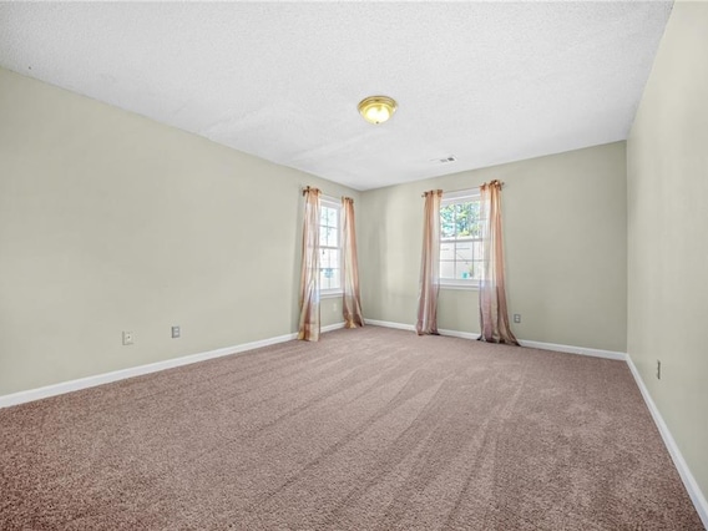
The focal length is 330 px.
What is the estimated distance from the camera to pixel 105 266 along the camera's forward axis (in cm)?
287

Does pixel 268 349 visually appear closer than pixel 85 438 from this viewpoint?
No

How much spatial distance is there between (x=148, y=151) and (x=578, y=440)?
410 centimetres

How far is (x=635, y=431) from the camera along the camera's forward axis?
201 centimetres

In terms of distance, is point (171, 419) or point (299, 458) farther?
point (171, 419)

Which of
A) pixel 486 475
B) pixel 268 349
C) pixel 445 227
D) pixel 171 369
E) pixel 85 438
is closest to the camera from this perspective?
pixel 486 475

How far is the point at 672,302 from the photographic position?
1811 millimetres

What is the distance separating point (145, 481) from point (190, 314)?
6.82ft

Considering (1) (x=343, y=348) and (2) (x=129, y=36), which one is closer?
(2) (x=129, y=36)

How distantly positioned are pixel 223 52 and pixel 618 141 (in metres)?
4.05

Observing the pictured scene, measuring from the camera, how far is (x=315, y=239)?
186 inches

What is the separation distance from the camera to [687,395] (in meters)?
1.57

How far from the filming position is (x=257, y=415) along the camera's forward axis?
7.40ft

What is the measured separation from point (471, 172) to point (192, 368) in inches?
169

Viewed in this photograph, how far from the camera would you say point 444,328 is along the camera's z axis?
16.1ft

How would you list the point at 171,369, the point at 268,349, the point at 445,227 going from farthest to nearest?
the point at 445,227
the point at 268,349
the point at 171,369

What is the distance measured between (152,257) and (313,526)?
2.81 meters

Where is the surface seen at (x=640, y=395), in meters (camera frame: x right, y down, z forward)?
(2.25, 1.02, 2.55)

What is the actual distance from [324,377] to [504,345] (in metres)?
2.46

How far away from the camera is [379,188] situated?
570 cm

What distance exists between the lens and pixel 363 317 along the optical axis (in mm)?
5772

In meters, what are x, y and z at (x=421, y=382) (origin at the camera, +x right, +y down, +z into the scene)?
(0.60, 1.03, 2.91)

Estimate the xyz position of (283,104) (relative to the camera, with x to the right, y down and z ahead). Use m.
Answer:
(-0.62, -1.41, 2.88)
